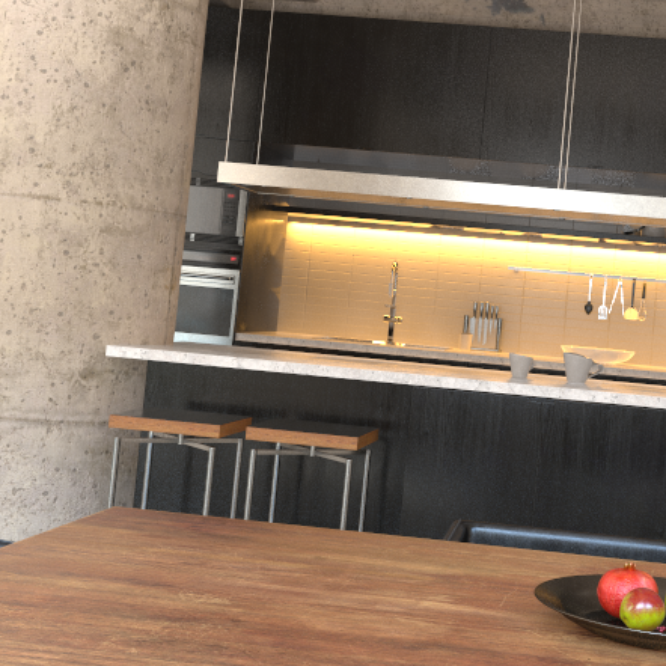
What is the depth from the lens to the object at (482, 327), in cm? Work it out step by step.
Opposite edges: (482, 301), (482, 350)
True span parallel to the image plane ≈ 33.8 cm
Span in the image = 350 − 301 = 49 px
Focal length ≈ 1340 px
Distance = focal length × true span ÷ span in the image = 1340 × 33.8 ÷ 49 = 924.3 cm
